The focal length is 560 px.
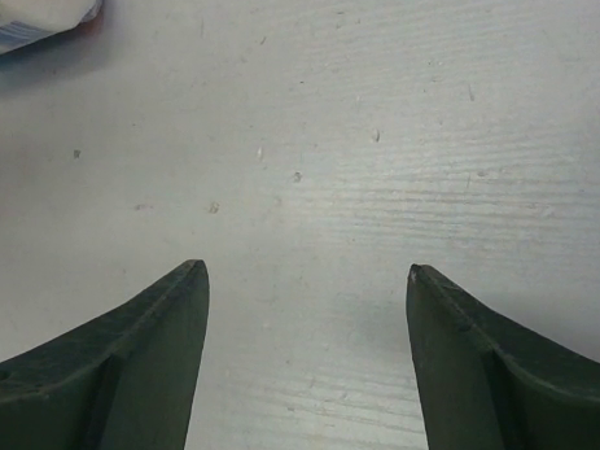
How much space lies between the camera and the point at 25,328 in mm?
305

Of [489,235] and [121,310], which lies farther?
[489,235]

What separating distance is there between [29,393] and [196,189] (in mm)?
198

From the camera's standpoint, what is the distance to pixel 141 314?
10.5cm

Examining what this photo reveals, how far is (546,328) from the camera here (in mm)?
189

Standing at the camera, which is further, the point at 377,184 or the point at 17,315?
the point at 17,315

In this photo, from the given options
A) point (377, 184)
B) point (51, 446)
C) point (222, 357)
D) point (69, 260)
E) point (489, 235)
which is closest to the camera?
point (51, 446)

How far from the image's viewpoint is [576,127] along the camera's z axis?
0.188 meters

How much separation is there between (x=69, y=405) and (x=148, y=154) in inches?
8.66

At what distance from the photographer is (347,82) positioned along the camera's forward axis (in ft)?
0.750

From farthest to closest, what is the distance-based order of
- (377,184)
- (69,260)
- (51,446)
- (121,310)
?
(69,260), (377,184), (121,310), (51,446)

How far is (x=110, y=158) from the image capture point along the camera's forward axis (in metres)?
0.286

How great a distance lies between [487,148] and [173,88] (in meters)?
0.151

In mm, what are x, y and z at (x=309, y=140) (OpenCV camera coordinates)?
(4, -35, 235)

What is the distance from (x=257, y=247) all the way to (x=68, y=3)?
0.150 metres

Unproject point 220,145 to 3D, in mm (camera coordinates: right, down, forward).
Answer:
(-35, -36, 255)

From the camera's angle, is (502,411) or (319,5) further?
(319,5)

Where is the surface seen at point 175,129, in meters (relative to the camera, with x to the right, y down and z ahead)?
(-0.059, -0.046, 0.268)

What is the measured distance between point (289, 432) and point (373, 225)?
9.1 cm

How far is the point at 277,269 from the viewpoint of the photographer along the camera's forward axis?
238 mm

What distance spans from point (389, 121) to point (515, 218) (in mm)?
61

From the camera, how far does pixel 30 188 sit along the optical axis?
31.2 cm

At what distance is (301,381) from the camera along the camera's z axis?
22.9 cm
